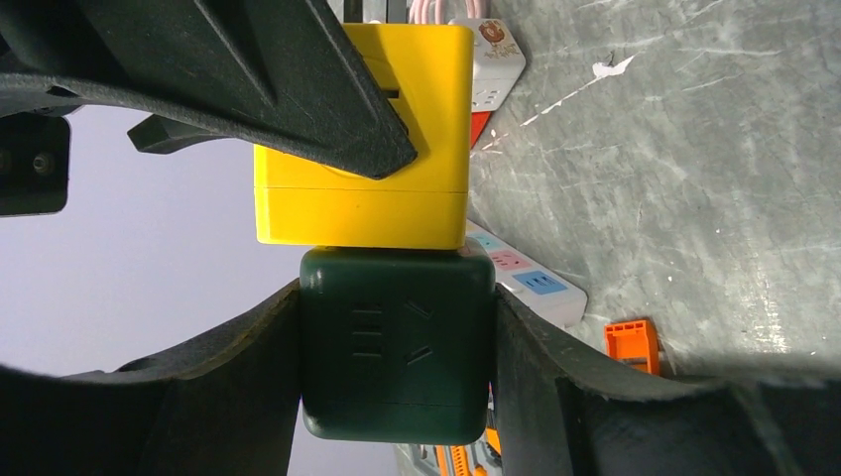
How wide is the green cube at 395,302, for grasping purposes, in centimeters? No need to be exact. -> 5
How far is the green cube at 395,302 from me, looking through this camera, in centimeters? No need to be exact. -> 12
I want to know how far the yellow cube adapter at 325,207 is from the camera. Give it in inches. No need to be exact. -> 5
